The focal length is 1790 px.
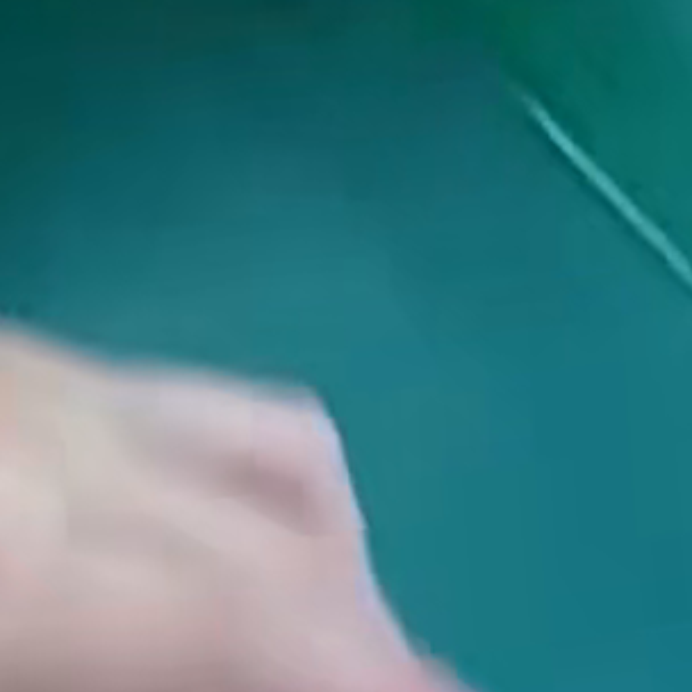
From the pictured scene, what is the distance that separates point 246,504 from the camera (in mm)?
253

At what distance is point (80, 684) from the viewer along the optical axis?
0.757 ft

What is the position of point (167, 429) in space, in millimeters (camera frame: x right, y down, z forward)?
(-25, 12, 258)

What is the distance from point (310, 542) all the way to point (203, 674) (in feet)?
0.10

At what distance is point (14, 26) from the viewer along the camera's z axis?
1.457 feet

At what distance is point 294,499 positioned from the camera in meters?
0.26

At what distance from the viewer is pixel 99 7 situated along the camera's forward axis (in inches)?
17.10

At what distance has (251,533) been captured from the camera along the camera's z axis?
9.87 inches

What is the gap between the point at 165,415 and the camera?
26.1 cm

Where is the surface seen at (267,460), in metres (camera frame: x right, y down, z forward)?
(-0.011, 0.017, 0.260)

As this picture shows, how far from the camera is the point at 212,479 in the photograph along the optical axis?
25.4 centimetres

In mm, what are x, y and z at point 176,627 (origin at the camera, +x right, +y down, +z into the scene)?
(-22, 36, 232)

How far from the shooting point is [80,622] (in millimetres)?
230
